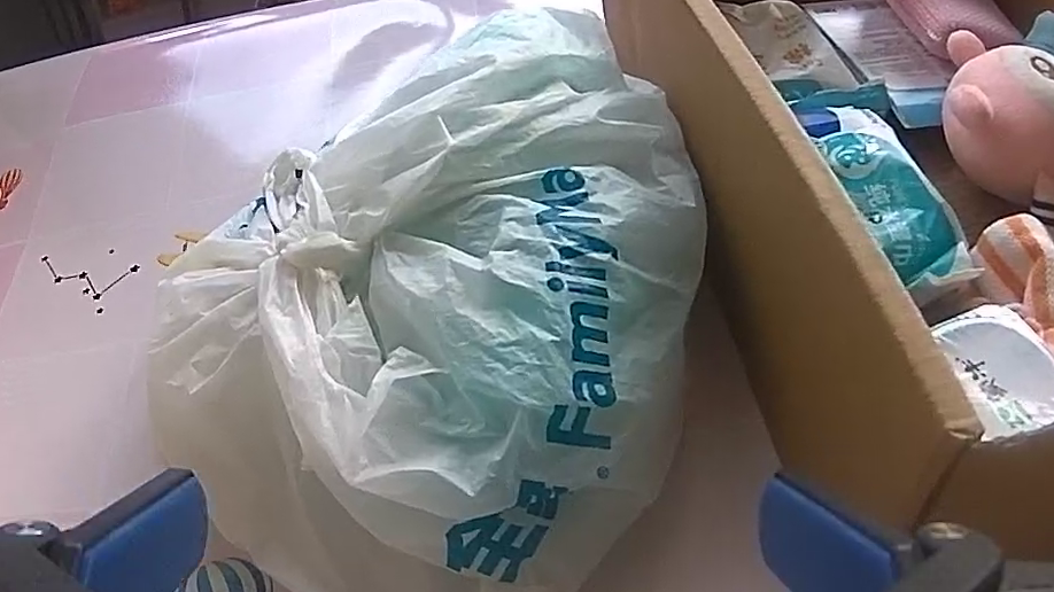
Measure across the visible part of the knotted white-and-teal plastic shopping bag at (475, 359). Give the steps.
True size ≈ 18.8 cm
Endpoints: (317, 149), (615, 544)
Size in the image = sqrt((615 - 317)^2 + (544 - 149)^2) = 495 px
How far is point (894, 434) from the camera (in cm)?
22.1
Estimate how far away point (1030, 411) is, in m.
0.253
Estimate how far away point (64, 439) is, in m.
0.368
